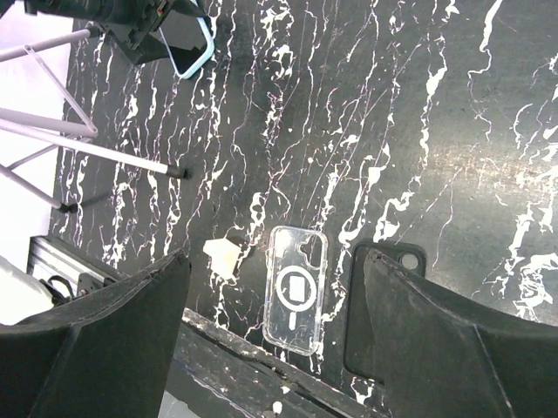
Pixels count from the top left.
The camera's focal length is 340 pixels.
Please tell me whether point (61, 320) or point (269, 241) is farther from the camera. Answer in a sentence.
Between point (61, 320) and point (269, 241), the one lying at greater depth is point (269, 241).
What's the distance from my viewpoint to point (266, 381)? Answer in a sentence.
Along the camera's viewing axis, point (266, 381) is 17.8 inches out.
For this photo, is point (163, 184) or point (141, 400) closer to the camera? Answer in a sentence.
Between point (163, 184) and point (141, 400), the one closer to the camera is point (141, 400).
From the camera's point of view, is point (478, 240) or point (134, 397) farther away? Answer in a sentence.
Checking point (134, 397) against point (478, 240), the farther from the camera turns out to be point (478, 240).
